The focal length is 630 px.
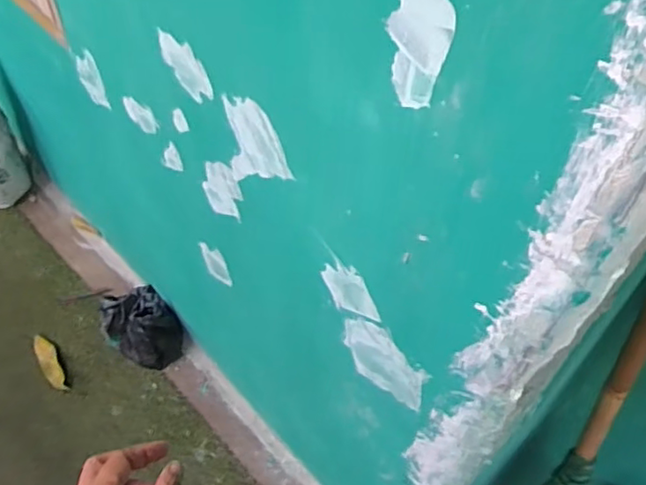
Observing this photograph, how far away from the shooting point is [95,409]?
1.596m

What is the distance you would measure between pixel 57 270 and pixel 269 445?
0.850m

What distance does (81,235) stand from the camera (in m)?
1.904

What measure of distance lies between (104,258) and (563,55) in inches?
68.32

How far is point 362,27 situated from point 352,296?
372mm

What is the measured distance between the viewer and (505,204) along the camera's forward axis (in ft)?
1.551

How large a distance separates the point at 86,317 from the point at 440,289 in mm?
1365

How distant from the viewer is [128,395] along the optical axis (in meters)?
1.630

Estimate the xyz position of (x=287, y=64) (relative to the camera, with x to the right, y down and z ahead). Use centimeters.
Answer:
(-3.5, -17.4, 60.8)

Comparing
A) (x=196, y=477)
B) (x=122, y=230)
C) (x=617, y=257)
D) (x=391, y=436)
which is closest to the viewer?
(x=617, y=257)

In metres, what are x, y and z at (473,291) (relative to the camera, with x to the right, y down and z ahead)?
(0.135, 0.044, 0.570)

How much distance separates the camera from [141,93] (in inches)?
38.37

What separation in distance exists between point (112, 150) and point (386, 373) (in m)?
0.858

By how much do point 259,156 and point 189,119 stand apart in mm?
173

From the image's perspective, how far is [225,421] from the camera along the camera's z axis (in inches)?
62.21

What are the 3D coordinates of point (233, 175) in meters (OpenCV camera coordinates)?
(-0.123, -0.092, 0.853)

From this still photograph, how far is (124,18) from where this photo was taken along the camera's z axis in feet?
2.838

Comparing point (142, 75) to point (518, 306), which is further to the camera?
point (142, 75)

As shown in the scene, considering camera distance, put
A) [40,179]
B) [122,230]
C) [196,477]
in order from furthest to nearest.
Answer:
[40,179]
[122,230]
[196,477]

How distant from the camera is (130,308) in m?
1.578

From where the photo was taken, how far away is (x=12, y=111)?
72.88 inches

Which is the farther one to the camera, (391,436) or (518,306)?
(391,436)
